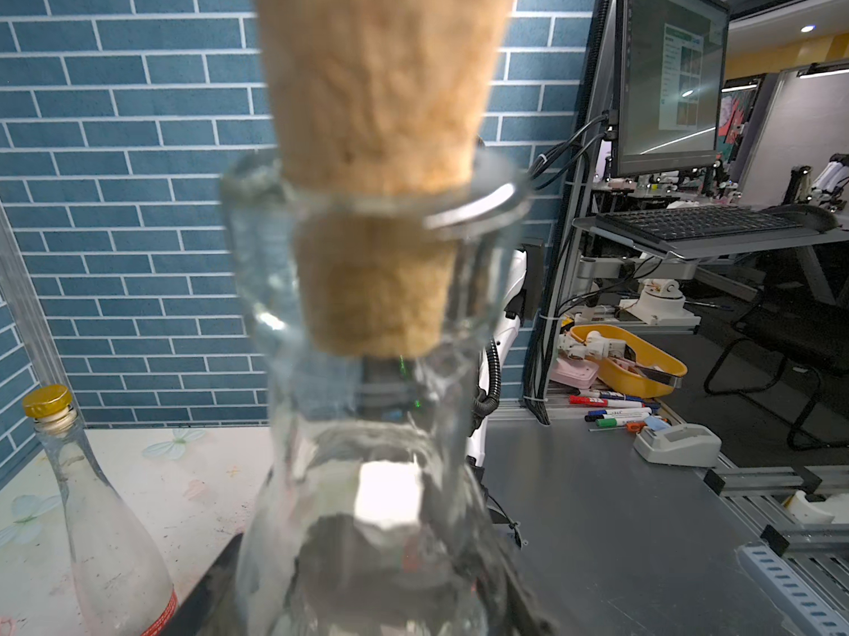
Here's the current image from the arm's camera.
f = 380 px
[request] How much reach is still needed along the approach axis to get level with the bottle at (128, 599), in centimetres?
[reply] 14.7 cm
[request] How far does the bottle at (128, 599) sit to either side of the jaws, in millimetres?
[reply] Left by 229 mm
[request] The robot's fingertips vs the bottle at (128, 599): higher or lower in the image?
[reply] Higher
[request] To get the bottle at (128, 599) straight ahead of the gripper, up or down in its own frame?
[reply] Down
